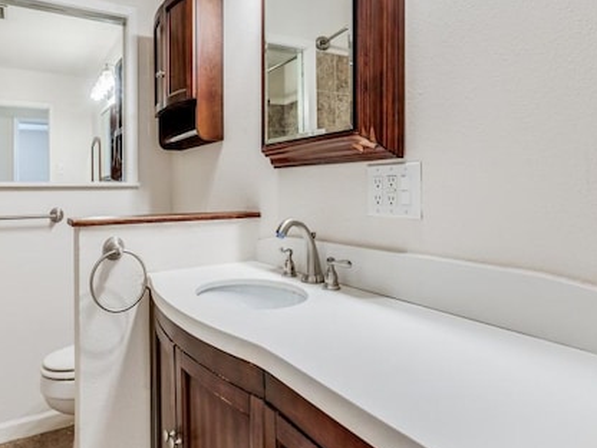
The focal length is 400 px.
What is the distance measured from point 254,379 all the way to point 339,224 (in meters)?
0.57

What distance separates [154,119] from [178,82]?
1.74 ft

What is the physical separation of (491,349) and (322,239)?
1.93 feet

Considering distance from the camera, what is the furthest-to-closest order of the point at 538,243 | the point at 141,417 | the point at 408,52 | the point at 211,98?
the point at 211,98
the point at 141,417
the point at 408,52
the point at 538,243

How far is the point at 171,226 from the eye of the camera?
1260 millimetres

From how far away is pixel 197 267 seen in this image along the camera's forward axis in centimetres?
134

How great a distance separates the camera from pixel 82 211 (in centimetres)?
190

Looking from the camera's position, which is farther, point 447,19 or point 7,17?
point 7,17

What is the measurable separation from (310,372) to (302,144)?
73 centimetres

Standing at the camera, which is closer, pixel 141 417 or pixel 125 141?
pixel 141 417

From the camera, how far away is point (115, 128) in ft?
6.72

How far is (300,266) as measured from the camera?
1287 mm

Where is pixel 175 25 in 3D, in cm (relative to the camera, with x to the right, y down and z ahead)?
(-55, -90, 166)

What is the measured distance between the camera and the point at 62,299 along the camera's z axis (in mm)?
1866

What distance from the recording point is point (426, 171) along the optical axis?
0.95 metres

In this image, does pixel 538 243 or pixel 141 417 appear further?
pixel 141 417

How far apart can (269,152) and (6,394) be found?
1646mm

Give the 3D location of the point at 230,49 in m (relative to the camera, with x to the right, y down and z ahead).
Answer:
(-0.29, -0.73, 1.58)

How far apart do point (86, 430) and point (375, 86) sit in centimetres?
126

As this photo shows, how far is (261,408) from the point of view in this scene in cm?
70

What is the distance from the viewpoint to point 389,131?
97 cm

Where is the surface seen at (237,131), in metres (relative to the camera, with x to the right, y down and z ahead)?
(-0.26, -0.38, 1.59)

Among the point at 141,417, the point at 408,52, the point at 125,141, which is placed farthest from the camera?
the point at 125,141
